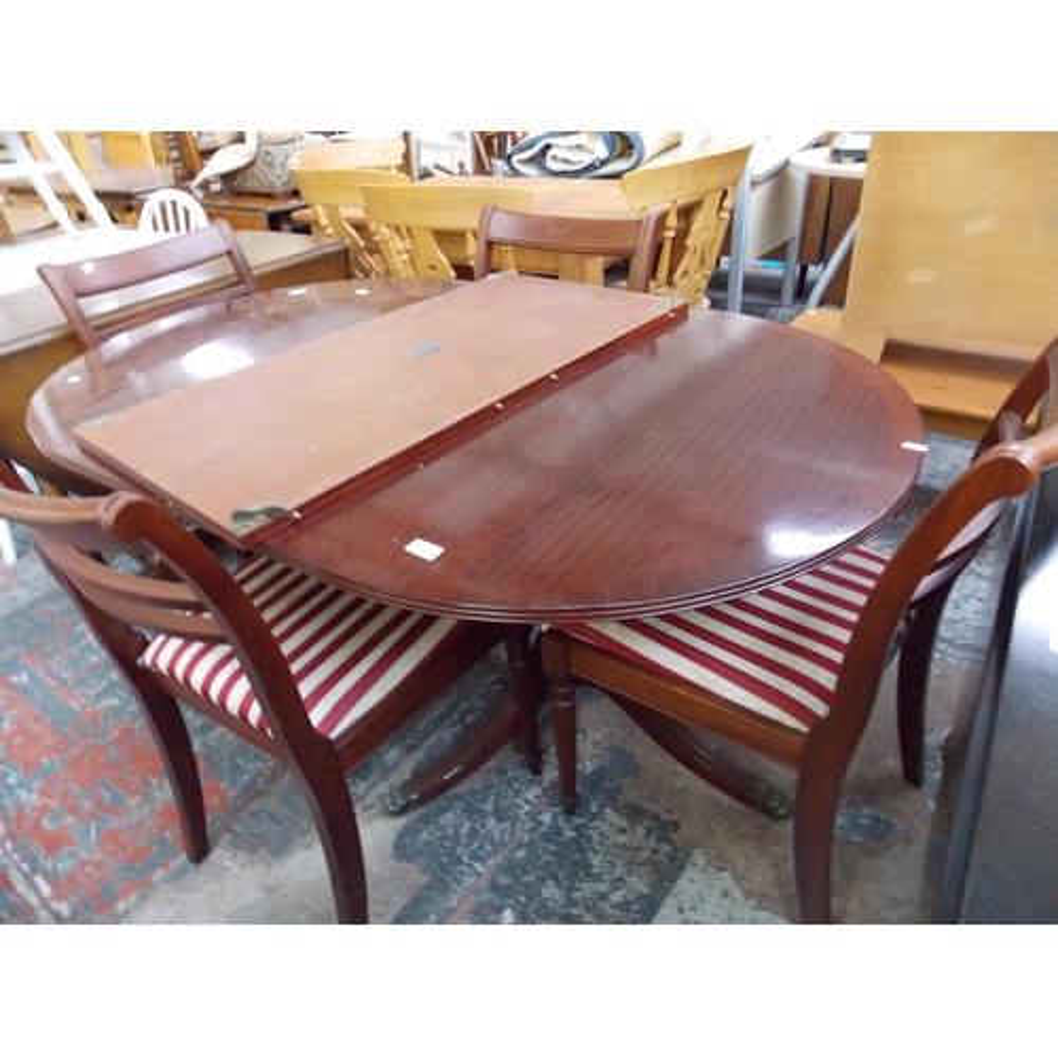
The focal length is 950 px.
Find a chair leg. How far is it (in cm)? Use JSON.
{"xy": [917, 684], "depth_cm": 170.0}
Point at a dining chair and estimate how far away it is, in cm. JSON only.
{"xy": [142, 274], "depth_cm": 209.9}
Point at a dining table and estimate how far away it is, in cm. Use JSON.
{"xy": [515, 472], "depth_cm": 136.5}
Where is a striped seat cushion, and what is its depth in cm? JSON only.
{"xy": [758, 640], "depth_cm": 142.0}
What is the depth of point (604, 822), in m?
1.79
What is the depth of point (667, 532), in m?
1.23
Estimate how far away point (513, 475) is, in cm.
136.0
